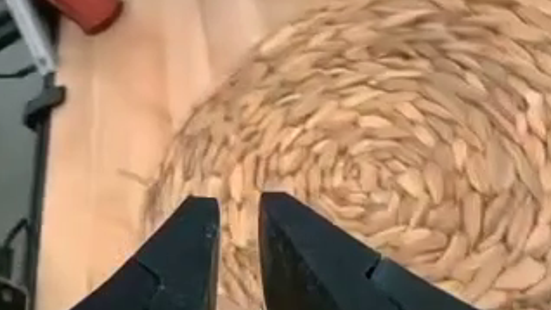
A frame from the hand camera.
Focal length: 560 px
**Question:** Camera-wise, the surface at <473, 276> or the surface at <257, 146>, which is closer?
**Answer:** The surface at <473, 276>

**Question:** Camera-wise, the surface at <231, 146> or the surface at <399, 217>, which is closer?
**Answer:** The surface at <399, 217>

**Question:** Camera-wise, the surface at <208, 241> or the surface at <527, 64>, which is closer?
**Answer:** The surface at <208, 241>

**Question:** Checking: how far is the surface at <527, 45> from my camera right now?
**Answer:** About 395 mm

